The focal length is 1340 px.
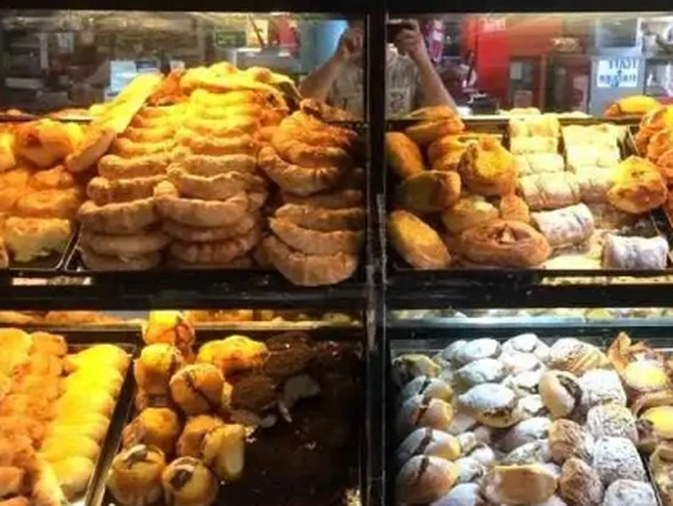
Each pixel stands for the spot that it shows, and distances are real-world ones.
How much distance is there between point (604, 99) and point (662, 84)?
0.46 ft

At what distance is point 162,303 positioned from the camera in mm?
2486

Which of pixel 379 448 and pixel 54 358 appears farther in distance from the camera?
pixel 54 358

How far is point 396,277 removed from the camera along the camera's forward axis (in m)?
2.48

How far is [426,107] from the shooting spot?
304 centimetres

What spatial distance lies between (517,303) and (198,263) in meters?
0.60

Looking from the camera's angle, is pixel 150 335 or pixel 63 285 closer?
pixel 63 285

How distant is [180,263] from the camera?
2506 mm

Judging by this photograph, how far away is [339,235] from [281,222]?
0.36 feet

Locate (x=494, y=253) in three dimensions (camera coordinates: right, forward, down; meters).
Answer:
(0.29, 2.50, 0.00)

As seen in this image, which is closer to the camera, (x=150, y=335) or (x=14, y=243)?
(x=14, y=243)

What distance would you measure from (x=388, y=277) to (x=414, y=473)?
43 cm

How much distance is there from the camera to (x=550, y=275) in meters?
2.50

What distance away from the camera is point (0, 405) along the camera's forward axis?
2902 millimetres

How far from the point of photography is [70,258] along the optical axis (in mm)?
2547

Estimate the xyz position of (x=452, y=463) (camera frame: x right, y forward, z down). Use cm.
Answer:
(23, 269, 42)

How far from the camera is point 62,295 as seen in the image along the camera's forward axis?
8.17 feet

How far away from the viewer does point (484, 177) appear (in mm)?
2667

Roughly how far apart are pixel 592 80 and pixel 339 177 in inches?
32.6

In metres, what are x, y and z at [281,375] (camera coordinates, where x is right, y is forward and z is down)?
(-0.12, 2.95, 0.27)

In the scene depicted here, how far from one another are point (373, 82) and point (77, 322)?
1214mm
